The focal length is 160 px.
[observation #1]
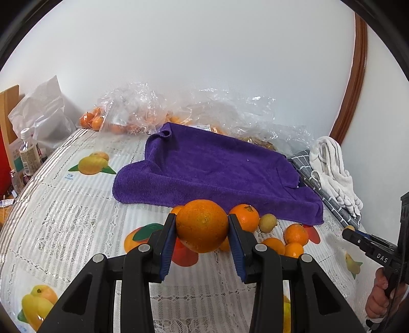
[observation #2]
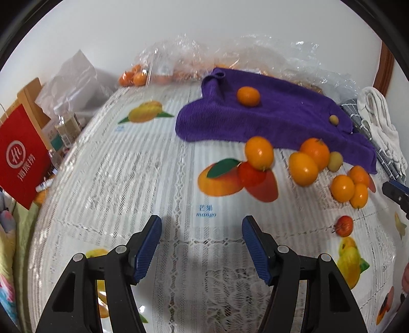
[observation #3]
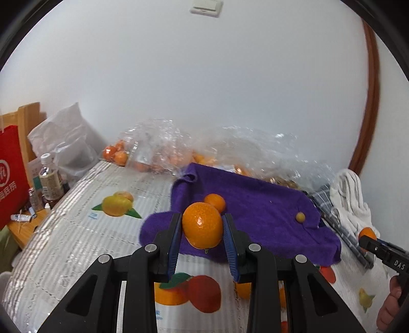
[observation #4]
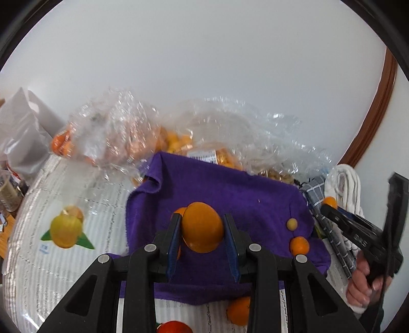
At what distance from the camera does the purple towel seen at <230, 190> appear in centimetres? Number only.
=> 29.7
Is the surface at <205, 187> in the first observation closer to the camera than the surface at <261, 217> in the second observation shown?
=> no
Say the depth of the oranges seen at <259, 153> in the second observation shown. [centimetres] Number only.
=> 14.6
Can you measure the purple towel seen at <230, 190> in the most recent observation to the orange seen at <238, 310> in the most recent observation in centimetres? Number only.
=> 21.2
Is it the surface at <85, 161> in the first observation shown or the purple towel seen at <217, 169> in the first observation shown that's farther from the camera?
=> purple towel seen at <217, 169> in the first observation shown
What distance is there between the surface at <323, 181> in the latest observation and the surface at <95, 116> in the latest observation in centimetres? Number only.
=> 59.5
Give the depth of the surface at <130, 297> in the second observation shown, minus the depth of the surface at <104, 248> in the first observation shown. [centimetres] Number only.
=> -8.4
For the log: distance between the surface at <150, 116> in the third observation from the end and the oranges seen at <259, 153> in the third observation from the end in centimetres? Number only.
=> 16.7
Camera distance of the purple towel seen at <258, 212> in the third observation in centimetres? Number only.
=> 31.0
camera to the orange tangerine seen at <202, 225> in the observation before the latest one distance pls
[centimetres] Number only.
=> 10.0
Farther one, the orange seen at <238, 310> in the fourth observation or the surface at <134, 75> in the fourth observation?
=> surface at <134, 75> in the fourth observation
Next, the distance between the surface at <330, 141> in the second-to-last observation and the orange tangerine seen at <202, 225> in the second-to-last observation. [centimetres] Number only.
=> 64.4
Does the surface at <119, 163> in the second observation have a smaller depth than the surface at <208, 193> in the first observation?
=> yes
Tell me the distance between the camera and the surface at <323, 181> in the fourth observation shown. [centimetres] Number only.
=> 38.2
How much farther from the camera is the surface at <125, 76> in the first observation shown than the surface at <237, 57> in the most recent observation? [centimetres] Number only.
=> 10.0
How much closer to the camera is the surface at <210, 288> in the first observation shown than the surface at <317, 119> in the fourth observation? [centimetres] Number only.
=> 22.9
